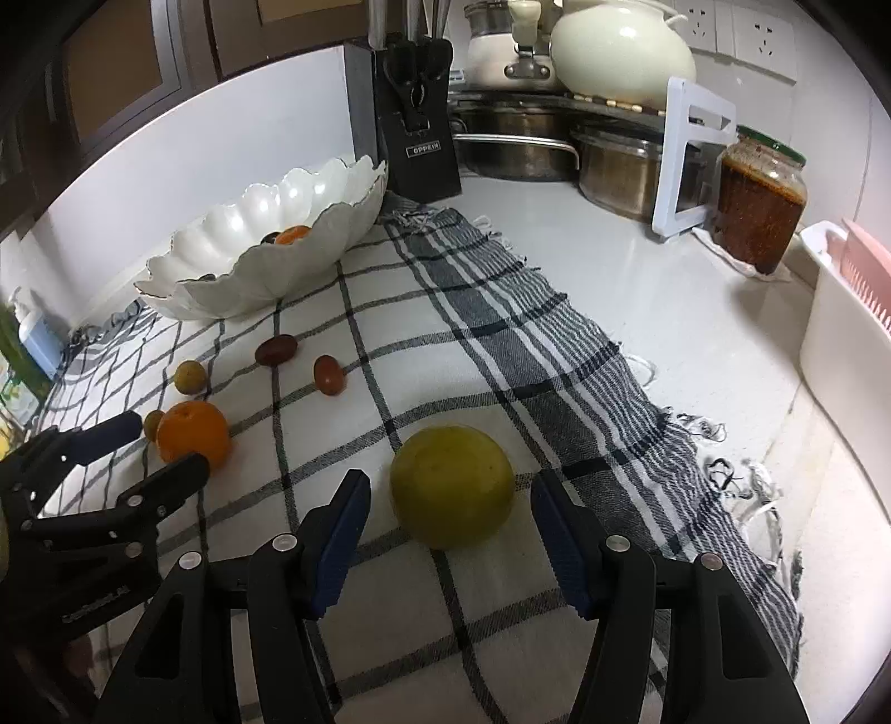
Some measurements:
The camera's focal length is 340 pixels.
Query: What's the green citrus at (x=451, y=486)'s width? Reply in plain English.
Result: My estimate is 4.5 cm.
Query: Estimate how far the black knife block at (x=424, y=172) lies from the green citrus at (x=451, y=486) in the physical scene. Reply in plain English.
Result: Somewhere around 36.3 cm.
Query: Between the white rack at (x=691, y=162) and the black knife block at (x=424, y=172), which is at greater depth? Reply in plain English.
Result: The black knife block is the farther one.
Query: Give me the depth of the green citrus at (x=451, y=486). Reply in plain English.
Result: Estimated at 10.7 cm.
